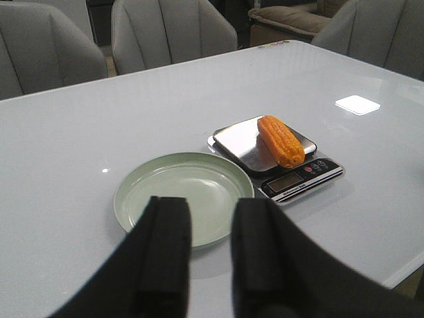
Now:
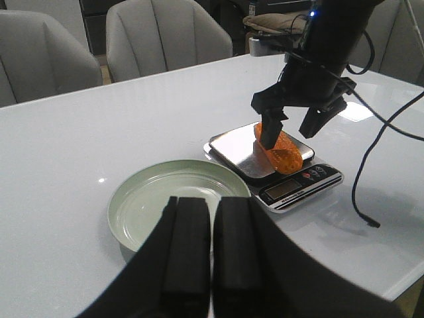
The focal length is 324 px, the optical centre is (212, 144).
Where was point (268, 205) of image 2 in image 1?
[270, 198]
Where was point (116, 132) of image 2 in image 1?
[122, 124]
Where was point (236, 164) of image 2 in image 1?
[239, 157]
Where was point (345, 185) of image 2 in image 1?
[346, 179]
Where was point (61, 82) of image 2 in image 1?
[67, 74]
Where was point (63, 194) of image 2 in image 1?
[70, 184]
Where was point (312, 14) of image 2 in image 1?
moved
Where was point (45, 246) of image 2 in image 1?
[53, 234]
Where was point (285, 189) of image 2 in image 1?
[287, 182]
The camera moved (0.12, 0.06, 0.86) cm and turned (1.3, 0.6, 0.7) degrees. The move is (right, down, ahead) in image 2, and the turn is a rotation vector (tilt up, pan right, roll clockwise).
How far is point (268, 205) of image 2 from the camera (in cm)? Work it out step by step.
In image 1: (270, 198)
Lens distortion: small
With the camera's turn undone = (270, 198) rotated by (-1.3, -0.6, -0.7) degrees = (267, 205)
Parallax in x = 267 − 268 = -1 px, too small to triangulate
Depth by eye ≈ 44.4 cm
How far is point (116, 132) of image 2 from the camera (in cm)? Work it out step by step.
In image 1: (122, 124)
Lens distortion: small
With the camera's turn undone = (122, 124) rotated by (-1.3, -0.6, -0.7) degrees = (118, 132)
Parallax in x = 118 − 116 = 2 px, too small to triangulate
Depth by eye ≈ 67.5 cm
